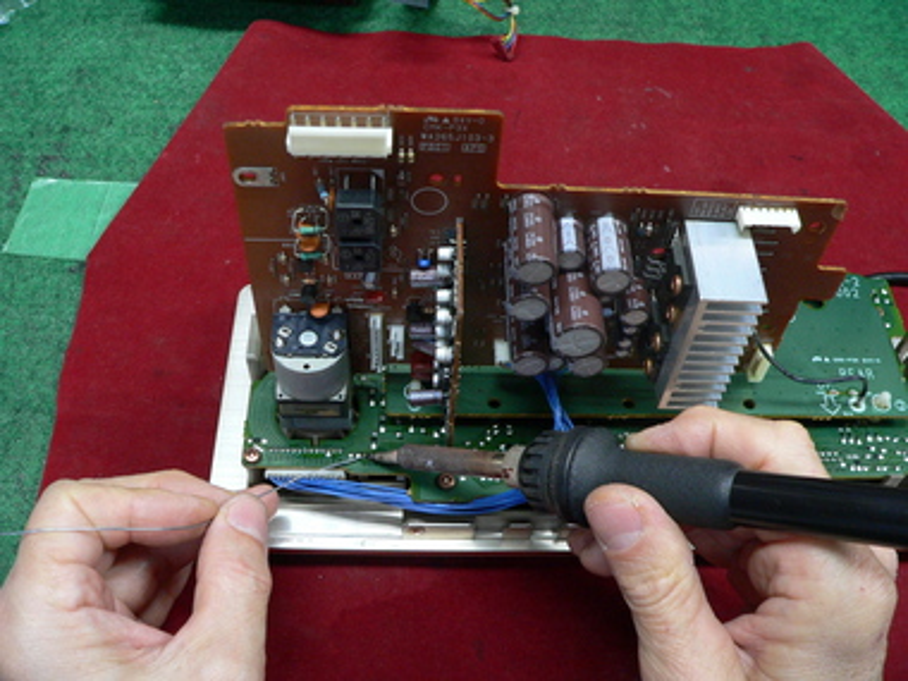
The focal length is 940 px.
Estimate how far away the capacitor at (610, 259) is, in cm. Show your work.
Opposite edges: (606, 214), (613, 295)
True size ≈ 2.5 cm
Size in pixels = √((613 − 606)² + (295 − 214)²) = 81 px
Distance = focal length × true size / size in pixels = 940 × 2.5 / 81 = 29.0 cm
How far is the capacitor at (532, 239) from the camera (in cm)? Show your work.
Opposite edges: (531, 192), (534, 284)
True size ≈ 2.8 cm
Size in pixels = √((534 − 531)² + (284 − 192)²) = 92 px
Distance = focal length × true size / size in pixels = 940 × 2.8 / 92 = 28.6 cm
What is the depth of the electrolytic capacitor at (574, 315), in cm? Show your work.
Opposite edges: (578, 271), (578, 358)
True size ≈ 2.8 cm
Size in pixels = 358 − 271 = 87 px
Distance = focal length × true size / size in pixels = 940 × 2.8 / 87 = 30.3 cm
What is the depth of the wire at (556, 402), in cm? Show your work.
Opposite edges: (545, 372), (564, 431)
True size ≈ 2.2 cm
Size in pixels = √((564 − 545)² + (431 − 372)²) = 62 px
Distance = focal length × true size / size in pixels = 940 × 2.2 / 62 = 33.4 cm
